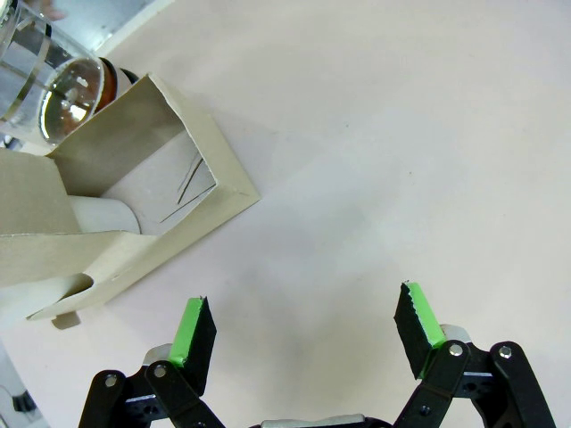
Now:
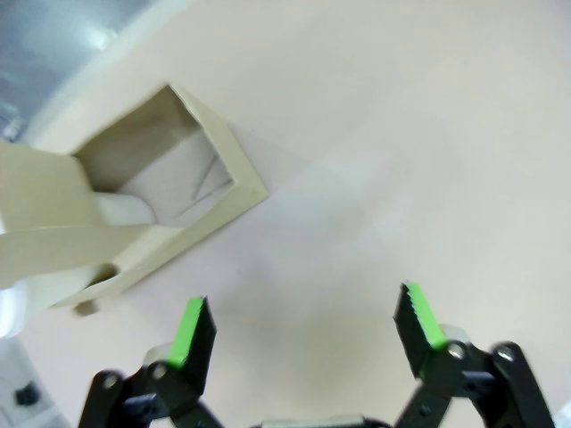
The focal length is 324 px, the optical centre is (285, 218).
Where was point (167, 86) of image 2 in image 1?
[146, 76]
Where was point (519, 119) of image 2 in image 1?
[525, 115]
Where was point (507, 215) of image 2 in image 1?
[515, 217]
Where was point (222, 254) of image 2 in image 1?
[210, 262]
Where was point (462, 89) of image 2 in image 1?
[465, 84]
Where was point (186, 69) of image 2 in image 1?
[173, 65]
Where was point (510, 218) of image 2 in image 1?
[519, 220]
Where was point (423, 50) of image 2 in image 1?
[423, 43]
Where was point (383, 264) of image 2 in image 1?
[384, 271]
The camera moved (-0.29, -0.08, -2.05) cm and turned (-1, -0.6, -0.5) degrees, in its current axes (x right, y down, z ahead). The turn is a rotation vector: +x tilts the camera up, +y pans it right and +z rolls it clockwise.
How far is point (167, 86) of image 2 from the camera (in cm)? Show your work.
Same point in image 1: (146, 76)
Lens distortion: too large to triangulate
Depth by eye ≈ 18.8 cm
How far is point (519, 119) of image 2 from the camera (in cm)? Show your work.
Same point in image 1: (525, 115)
Lens distortion: too large to triangulate
Depth by eye ≈ 23.7 cm
